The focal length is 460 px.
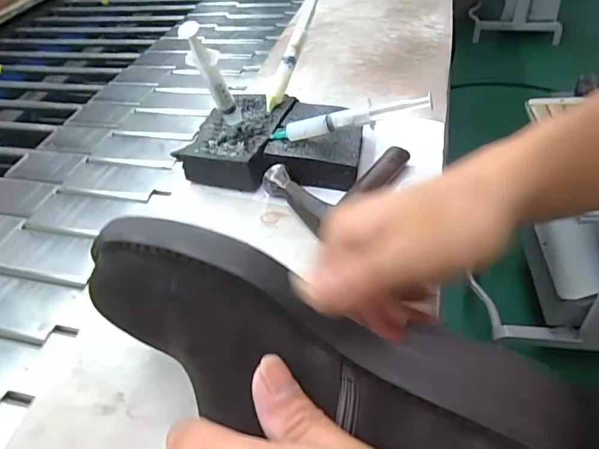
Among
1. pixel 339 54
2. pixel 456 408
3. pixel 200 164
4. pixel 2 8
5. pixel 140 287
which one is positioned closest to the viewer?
pixel 456 408

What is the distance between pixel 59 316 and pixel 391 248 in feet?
1.10

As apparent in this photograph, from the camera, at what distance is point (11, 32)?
40.51 inches

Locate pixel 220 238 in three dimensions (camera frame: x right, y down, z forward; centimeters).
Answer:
(-4.1, 0.7, 23.9)

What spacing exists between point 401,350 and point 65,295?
34.7cm

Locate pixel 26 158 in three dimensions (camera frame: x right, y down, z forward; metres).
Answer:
(-0.374, -0.091, 0.626)

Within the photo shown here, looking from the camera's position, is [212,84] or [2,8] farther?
[2,8]

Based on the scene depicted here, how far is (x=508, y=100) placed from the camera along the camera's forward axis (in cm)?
193.8

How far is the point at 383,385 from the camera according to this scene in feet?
0.69

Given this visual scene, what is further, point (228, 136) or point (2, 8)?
point (2, 8)

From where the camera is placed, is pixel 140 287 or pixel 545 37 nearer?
pixel 140 287

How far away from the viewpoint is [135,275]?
0.780ft

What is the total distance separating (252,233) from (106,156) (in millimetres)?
319

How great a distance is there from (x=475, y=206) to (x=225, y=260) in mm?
127

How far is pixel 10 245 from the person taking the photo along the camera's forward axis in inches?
19.38

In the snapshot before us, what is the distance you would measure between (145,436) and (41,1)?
122.1 cm

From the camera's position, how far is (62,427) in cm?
28.2

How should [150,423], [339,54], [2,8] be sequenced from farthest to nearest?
[2,8] > [339,54] > [150,423]

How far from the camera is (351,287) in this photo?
20.8 centimetres

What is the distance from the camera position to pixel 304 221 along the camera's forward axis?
391 millimetres

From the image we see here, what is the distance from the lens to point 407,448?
19.0cm

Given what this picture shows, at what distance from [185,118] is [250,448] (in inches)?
22.68

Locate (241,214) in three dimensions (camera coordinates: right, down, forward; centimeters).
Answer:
(-5.2, -0.9, 41.2)
